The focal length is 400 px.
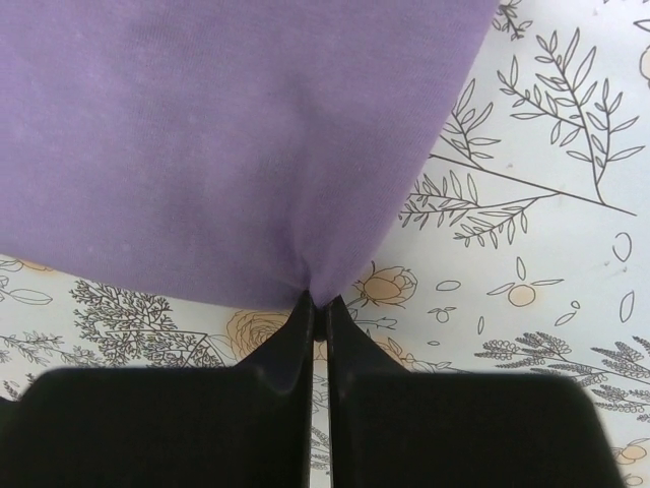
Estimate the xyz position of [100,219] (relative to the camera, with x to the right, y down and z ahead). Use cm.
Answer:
(-8.0, -1.1, 14.1)

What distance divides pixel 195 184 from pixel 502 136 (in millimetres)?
96

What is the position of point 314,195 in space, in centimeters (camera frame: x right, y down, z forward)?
(-0.3, -1.7, 12.7)

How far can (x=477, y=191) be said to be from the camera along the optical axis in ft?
0.404

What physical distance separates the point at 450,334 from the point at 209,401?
134 millimetres

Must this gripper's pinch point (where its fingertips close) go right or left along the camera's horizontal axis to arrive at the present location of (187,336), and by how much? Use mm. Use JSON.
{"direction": "left", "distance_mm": 59}

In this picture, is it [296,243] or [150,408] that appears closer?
[150,408]

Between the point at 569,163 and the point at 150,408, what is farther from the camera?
the point at 569,163

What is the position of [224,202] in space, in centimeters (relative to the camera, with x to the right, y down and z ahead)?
(-3.4, -1.5, 13.4)

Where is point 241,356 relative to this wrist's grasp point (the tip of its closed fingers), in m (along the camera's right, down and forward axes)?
(-0.035, 0.028, 0.025)

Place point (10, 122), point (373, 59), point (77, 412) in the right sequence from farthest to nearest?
point (10, 122) → point (373, 59) → point (77, 412)

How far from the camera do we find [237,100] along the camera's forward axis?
11.6 centimetres

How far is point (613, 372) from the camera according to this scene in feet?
0.490

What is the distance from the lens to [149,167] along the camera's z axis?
0.130 meters

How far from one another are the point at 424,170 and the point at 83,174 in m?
0.112

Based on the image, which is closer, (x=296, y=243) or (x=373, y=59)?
(x=373, y=59)

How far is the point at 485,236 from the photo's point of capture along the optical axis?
0.426 ft

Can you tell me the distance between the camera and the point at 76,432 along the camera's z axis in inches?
1.22

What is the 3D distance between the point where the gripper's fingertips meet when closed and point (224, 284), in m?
0.037

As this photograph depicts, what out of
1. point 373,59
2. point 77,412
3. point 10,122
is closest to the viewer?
point 77,412

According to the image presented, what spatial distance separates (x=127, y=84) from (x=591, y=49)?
127mm

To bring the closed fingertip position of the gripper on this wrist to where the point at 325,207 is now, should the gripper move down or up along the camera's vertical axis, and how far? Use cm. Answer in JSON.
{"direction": "up", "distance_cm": 3.2}

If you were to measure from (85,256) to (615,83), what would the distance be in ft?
0.590

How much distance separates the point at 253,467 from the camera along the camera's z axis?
38 mm

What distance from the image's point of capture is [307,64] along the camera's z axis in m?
0.108

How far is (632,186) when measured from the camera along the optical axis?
0.115 metres

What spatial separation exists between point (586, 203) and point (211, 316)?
14.0 centimetres
